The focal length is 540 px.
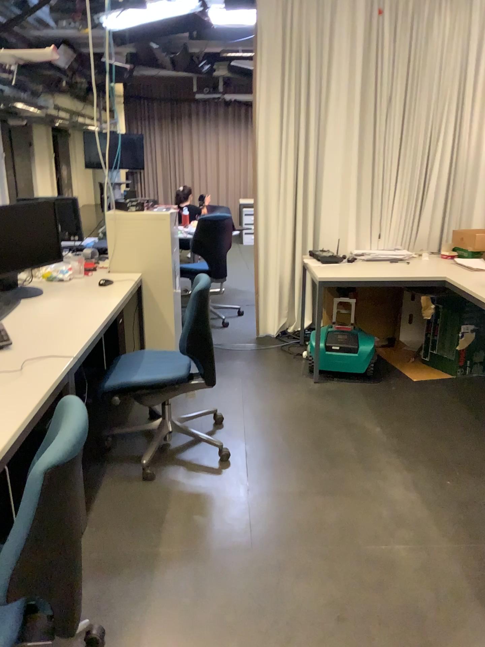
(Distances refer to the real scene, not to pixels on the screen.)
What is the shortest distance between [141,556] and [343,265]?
2.45 metres

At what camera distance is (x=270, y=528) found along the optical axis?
2207 mm

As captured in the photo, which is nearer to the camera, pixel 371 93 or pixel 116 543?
pixel 116 543

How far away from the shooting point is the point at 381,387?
359 cm

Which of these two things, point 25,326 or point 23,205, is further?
point 23,205

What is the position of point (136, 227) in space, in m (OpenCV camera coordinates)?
(-0.69, -0.61, 3.48)

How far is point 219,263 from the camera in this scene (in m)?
4.72

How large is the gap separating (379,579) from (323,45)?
3537 mm

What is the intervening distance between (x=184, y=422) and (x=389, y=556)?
1.35 m

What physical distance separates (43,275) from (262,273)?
185cm

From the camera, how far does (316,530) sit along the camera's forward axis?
7.18ft

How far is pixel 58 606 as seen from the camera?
1286 millimetres

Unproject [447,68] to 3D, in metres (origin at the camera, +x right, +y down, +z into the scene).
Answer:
(1.50, -1.86, 3.97)

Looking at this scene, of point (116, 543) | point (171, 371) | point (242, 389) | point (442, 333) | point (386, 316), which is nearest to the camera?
point (116, 543)

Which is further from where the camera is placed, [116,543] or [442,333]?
[442,333]

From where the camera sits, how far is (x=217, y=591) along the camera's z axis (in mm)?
1886

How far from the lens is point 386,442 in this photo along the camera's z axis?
2.87m

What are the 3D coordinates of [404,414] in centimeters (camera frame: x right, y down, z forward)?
(95, 55, 319)

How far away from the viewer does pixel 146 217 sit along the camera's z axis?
3.44 m

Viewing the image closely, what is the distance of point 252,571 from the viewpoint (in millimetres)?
1978

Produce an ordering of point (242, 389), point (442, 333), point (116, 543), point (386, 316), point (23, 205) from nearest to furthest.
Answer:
point (116, 543) → point (23, 205) → point (242, 389) → point (442, 333) → point (386, 316)

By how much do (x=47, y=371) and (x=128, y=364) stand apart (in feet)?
2.85

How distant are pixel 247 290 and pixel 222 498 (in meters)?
2.64
